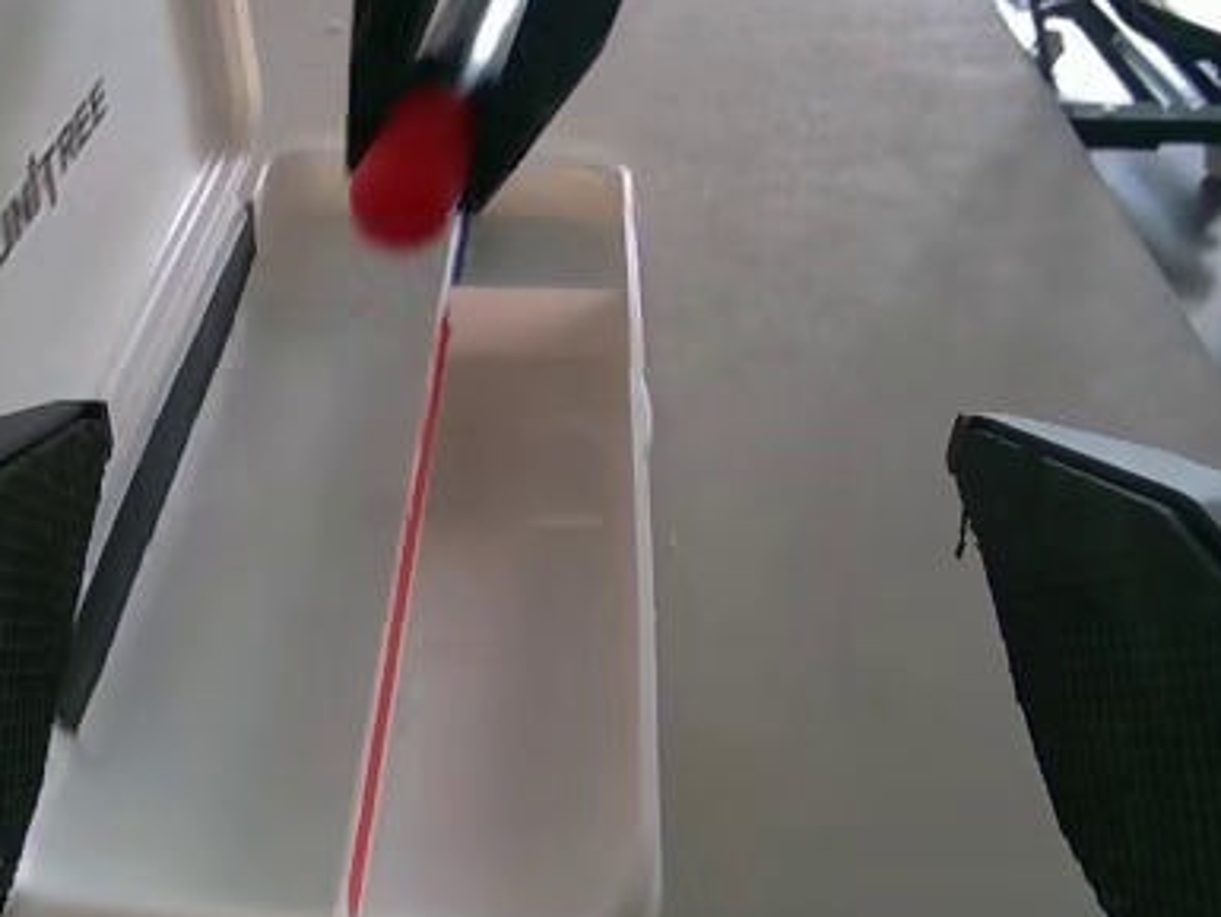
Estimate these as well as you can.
Query: need width of the red marker at (423, 163)
I need it in mm.
Result: 17 mm
Query: The red marker at (423, 163) — real length?
1. 13 mm
2. 29 mm
3. 62 mm
4. 6 mm
Result: 2
